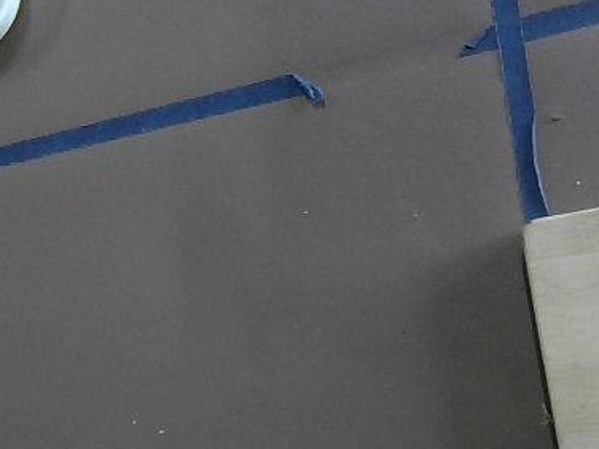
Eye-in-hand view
Prompt: Please compute the straight-line distance between the spot at 199,293 and the spot at 550,405. In cm, please. Tell me briefly.
Response: Roughly 15.4 cm.

Prompt: Can you estimate how far the spot at 357,117 is from the spot at 563,164 in cm? Tell me briefly.
Response: Somewhere around 8.5 cm.

Prompt: From the camera, how far is the spot at 156,273 in cm? Tell me briefly.
Response: 33.3 cm from the camera.

Prompt: The spot at 563,164 — depth in cm? Tell me briefly.
Response: Approximately 27.6 cm.

Prompt: I want to know how far the spot at 550,405 is from the camera. In cm, please. Tell me briefly.
Response: The spot at 550,405 sits about 25.5 cm away.

Prompt: What's the distance to the spot at 199,293 from the camera position in cm? Tell me briefly.
Response: About 32.5 cm from the camera.

Prompt: Estimate the distance from the camera to the spot at 180,403. In cm, please. Tell me briefly.
Response: Approximately 32.4 cm.

